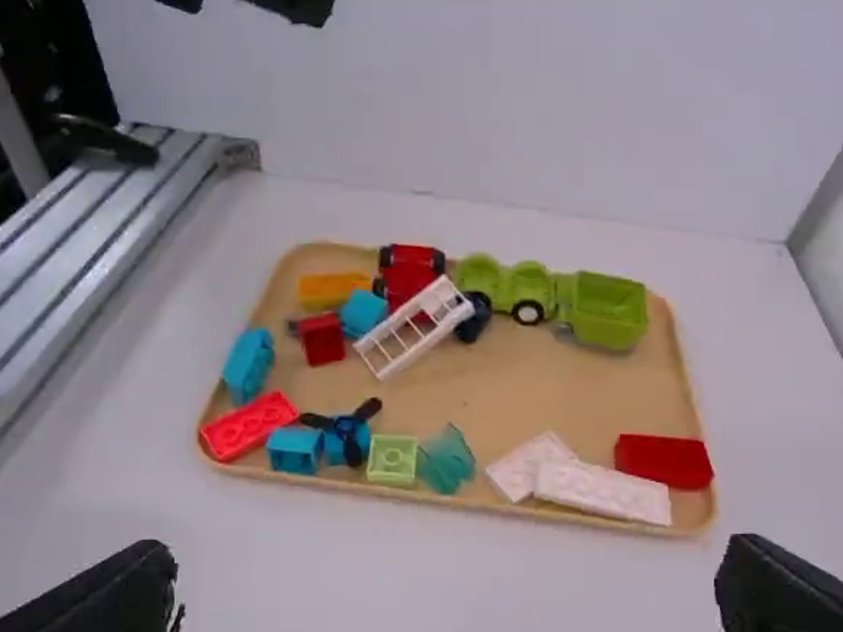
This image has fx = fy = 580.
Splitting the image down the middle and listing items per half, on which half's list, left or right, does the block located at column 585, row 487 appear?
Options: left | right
right

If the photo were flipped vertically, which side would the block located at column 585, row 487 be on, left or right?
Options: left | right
right

